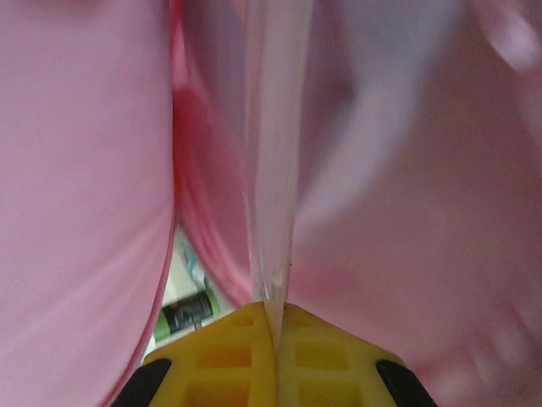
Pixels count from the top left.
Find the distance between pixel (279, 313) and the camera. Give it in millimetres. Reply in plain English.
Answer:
83 mm from the camera.
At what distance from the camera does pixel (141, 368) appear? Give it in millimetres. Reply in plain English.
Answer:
It's about 60 mm away.
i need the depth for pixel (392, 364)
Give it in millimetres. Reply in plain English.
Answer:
It's roughly 62 mm from the lens.
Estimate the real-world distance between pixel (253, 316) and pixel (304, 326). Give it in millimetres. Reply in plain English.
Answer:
Somewhere around 13 mm.
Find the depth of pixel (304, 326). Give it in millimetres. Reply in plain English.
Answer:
Looks like 79 mm.
